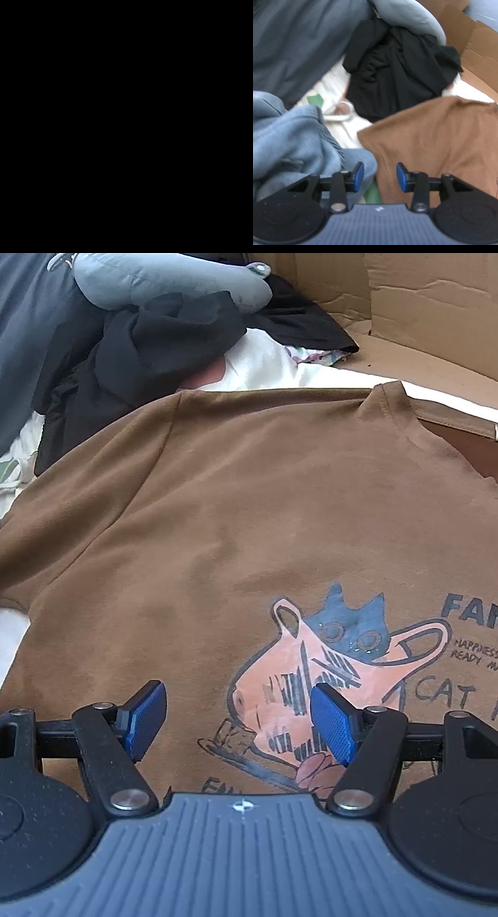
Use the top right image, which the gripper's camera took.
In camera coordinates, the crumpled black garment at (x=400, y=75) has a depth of 9.8 in.
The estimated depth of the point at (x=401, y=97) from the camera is 9.7 in.
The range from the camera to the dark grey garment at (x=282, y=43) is 7.4 in.
